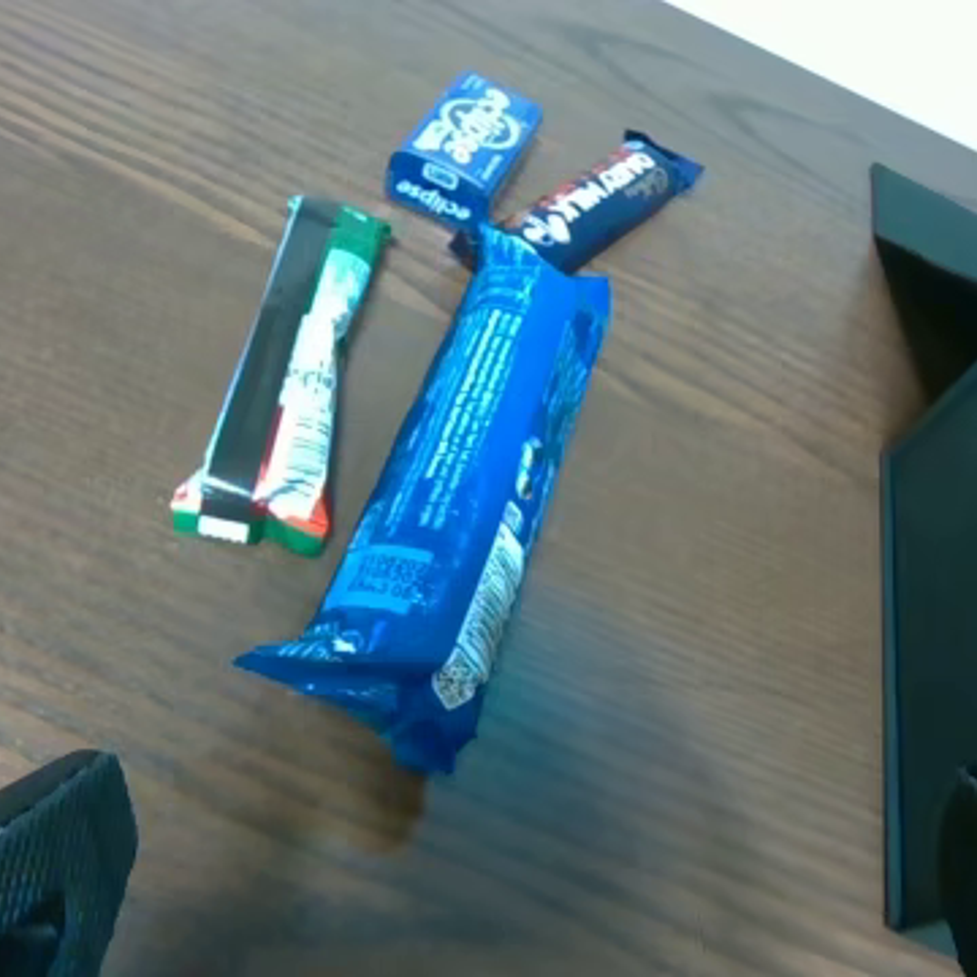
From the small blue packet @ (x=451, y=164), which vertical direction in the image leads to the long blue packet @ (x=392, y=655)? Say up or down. down
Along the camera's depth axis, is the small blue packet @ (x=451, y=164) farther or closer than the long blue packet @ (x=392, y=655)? farther
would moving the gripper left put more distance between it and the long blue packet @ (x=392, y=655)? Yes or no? No
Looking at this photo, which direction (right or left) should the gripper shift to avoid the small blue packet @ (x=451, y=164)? right
